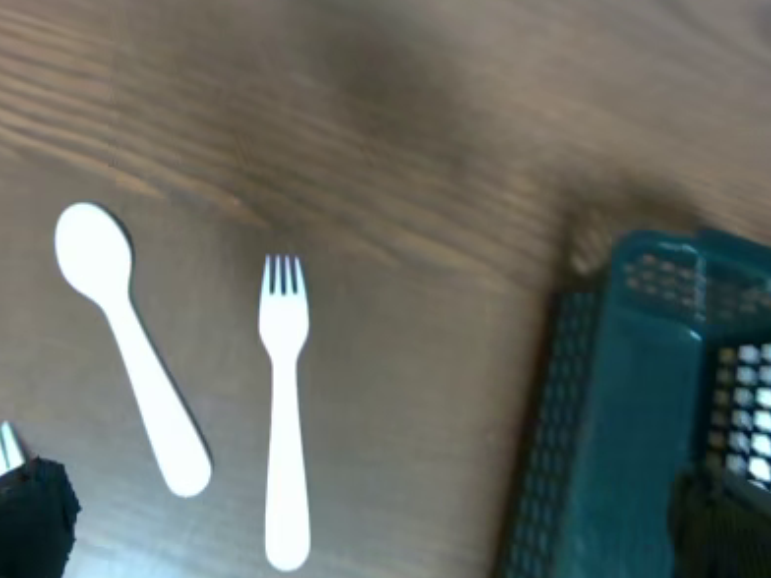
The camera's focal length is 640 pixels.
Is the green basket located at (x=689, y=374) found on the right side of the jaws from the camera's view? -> yes
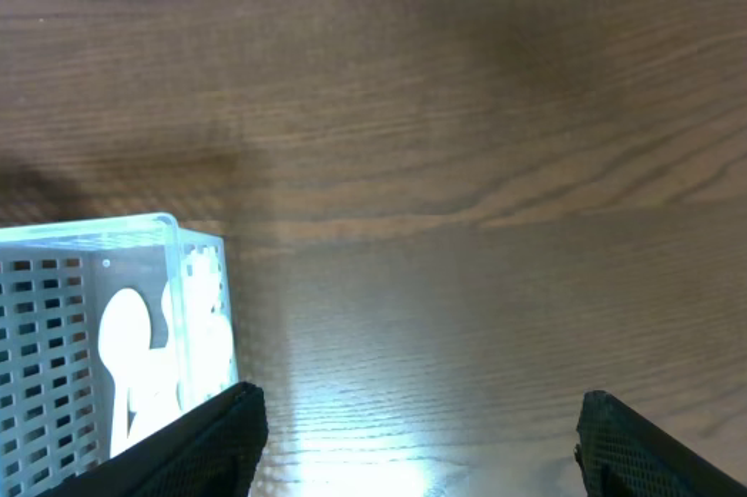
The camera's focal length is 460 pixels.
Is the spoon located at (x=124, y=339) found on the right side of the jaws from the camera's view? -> no
